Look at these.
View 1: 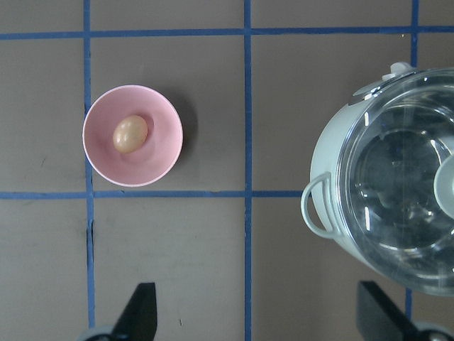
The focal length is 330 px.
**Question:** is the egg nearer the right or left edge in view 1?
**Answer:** Left.

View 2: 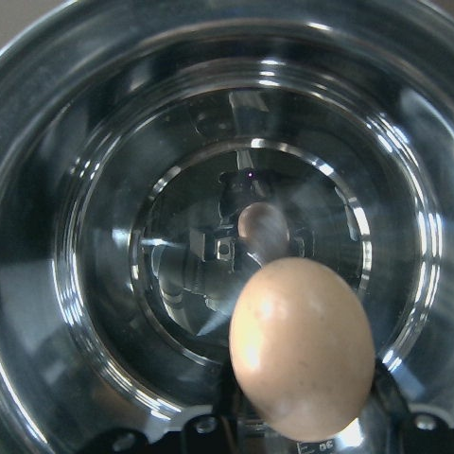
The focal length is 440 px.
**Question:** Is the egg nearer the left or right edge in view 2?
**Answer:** Right.

